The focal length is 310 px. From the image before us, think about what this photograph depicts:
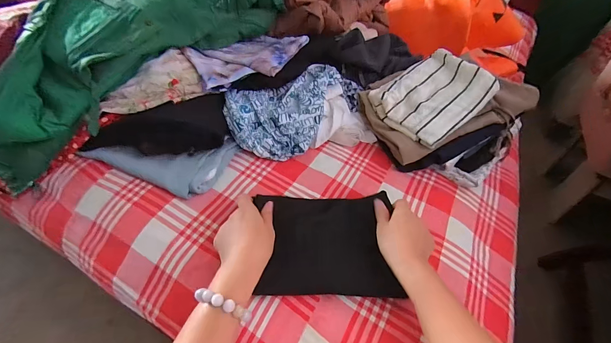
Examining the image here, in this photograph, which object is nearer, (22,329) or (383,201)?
(383,201)

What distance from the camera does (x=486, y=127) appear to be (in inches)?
25.30

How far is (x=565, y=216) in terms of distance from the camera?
1.245 m

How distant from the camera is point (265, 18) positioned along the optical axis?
2.258ft

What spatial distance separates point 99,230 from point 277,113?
370mm

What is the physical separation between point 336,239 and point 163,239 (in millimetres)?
264

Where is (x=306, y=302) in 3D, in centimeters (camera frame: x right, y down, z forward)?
(0.1, 17.9, 41.7)

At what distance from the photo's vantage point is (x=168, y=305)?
17.38 inches

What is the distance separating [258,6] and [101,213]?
50.8 cm

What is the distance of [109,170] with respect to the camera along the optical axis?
21.19 inches

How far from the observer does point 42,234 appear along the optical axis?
21.28 inches

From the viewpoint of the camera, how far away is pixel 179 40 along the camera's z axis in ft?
1.961

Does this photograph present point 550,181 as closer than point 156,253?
No

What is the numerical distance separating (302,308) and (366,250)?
0.130 meters

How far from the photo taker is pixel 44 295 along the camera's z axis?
0.822 metres

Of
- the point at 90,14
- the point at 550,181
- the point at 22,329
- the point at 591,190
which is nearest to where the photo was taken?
the point at 90,14

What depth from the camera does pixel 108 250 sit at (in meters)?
0.485

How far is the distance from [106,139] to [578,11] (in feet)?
6.905

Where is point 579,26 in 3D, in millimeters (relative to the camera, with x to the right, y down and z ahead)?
(1396, -741, 1563)

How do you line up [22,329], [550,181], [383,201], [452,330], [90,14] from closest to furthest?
[452,330] → [383,201] → [90,14] → [22,329] → [550,181]

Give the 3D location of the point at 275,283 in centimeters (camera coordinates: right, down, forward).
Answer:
(-4.2, 15.7, 42.8)

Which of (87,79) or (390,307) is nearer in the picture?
(390,307)

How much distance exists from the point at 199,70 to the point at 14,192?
1.276 feet
